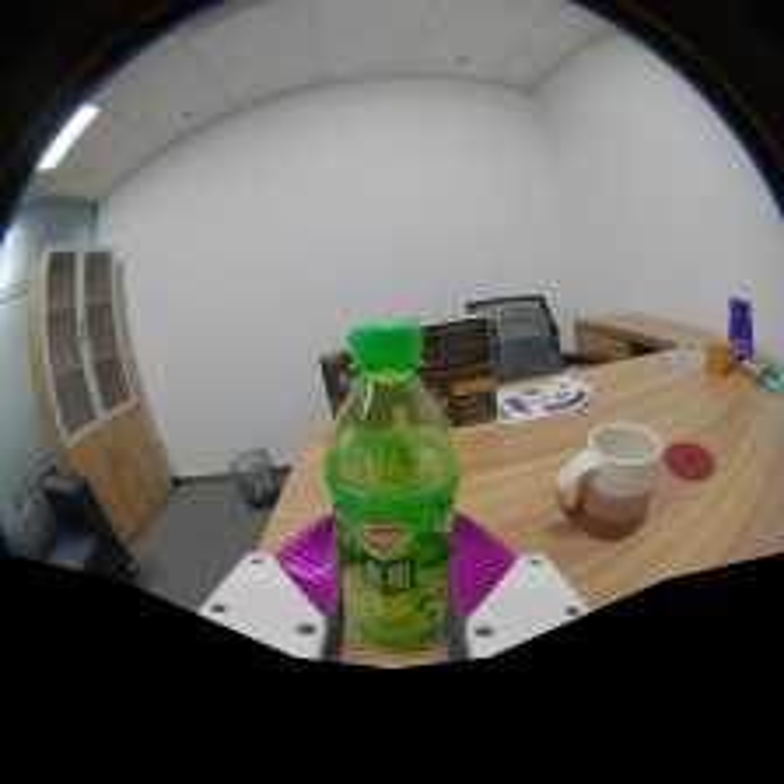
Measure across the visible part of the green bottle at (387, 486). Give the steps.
True span ≈ 4.1 cm
Edges: (330, 486), (456, 486)
Span in pixels = 456 - 330 = 126 px
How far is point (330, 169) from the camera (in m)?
1.356
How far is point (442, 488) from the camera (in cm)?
9.3
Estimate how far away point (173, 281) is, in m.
1.459
